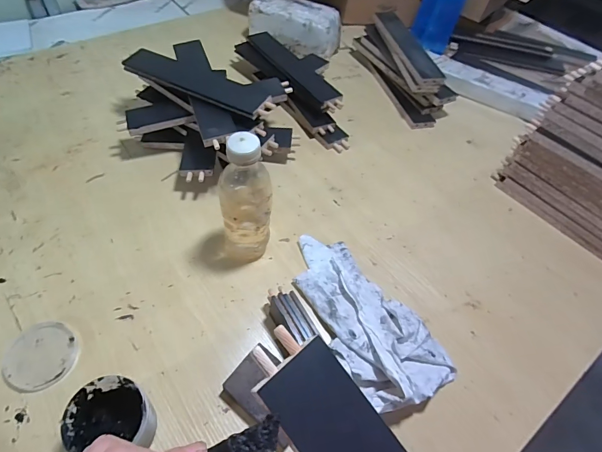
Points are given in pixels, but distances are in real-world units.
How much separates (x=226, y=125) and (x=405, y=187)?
35.3cm

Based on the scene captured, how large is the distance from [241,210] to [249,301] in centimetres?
13.9

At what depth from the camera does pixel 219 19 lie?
3.467 feet

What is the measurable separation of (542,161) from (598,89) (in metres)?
0.13

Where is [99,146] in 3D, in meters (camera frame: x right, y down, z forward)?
(-0.383, -0.150, 0.667)

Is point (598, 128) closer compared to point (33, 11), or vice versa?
point (598, 128)

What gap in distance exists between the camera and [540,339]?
55.2cm

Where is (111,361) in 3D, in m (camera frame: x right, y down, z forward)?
(-0.244, 0.174, 0.446)

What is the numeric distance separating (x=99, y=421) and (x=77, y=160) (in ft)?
1.51

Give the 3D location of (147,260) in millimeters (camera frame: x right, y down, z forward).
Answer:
(-235, 53, 539)

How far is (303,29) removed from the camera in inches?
34.75

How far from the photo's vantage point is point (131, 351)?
45.4cm

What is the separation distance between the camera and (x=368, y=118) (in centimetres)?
82.9

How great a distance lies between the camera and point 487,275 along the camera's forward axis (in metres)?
0.62

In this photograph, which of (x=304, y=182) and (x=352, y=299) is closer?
(x=352, y=299)

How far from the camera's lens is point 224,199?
0.47 meters

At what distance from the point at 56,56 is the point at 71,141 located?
0.31 m

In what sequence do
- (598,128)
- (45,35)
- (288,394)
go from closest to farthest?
(288,394), (598,128), (45,35)

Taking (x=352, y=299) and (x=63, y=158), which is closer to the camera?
(x=352, y=299)

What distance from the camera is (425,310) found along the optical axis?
1.834 ft

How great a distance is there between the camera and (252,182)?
18.02 inches

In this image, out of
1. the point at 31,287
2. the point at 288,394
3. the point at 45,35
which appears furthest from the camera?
the point at 45,35

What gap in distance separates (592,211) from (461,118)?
1.098ft
